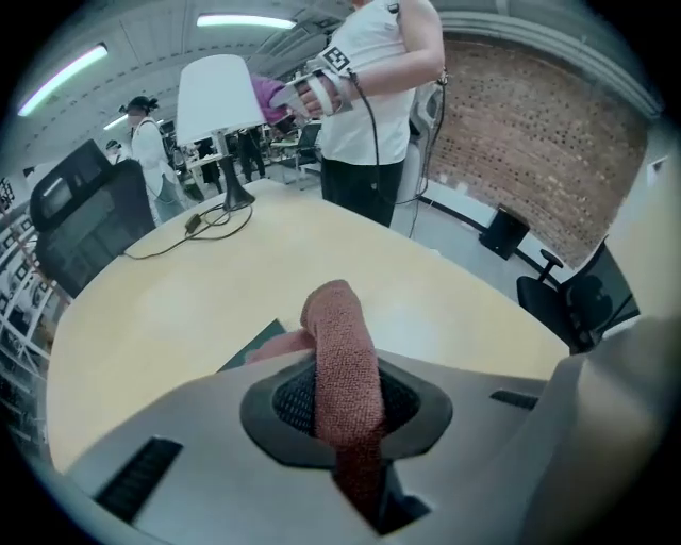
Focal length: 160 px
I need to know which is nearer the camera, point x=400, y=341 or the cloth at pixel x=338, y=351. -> the cloth at pixel x=338, y=351
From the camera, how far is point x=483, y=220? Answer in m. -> approx. 1.785 metres
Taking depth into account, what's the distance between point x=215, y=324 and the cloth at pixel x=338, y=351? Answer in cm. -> approx. 18.5 centimetres
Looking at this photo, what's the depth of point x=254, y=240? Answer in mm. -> approx. 287 millimetres
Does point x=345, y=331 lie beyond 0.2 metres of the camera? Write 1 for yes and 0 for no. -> 0
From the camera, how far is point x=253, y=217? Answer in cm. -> approx. 34.7 centimetres
